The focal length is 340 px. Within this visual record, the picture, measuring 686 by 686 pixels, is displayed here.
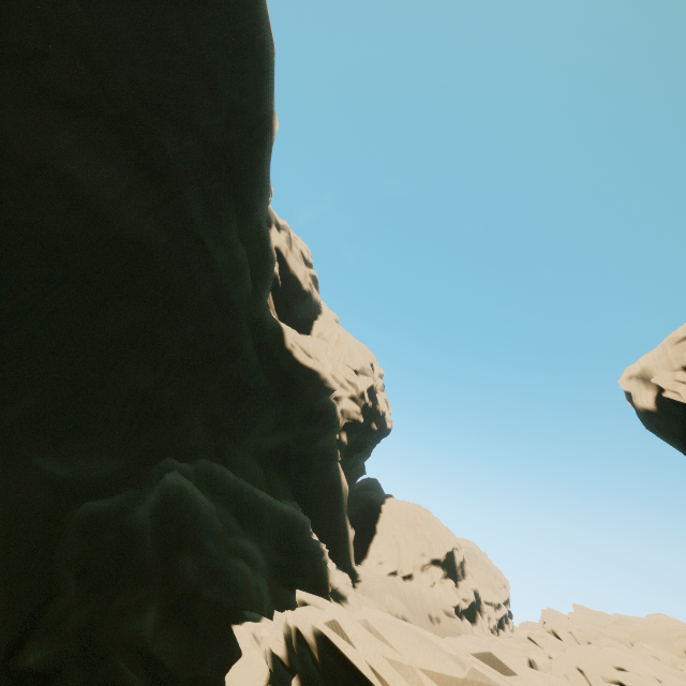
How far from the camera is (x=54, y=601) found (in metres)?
12.3

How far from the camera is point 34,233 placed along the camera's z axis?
13.2 m

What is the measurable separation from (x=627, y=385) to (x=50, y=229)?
33364 mm

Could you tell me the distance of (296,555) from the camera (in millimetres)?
20109

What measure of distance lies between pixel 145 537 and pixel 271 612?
6607mm

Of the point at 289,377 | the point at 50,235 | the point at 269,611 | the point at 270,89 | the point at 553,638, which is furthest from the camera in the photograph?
the point at 289,377

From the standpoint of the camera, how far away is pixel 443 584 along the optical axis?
135 ft

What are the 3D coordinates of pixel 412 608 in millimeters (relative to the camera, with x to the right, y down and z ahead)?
(6113, 23457, 30328)

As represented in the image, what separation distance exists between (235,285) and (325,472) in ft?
72.7

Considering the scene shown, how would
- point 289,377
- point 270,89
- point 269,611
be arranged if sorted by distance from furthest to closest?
point 289,377, point 270,89, point 269,611

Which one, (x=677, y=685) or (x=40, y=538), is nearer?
(x=677, y=685)

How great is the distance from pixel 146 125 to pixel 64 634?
1929 centimetres

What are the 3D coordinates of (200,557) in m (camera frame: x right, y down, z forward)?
(-5.18, 7.84, 12.51)

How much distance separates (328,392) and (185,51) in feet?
82.4

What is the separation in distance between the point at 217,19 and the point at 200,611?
79.7 ft

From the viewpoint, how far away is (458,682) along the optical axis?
4.41 metres

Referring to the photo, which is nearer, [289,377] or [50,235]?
[50,235]

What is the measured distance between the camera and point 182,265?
17.9m

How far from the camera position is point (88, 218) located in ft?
46.8

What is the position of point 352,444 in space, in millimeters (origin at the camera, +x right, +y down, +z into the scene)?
(1282, 14258, 48281)

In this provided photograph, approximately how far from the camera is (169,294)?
58.1 feet

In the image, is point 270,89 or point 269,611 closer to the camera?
point 269,611

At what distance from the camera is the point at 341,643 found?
4.85 metres
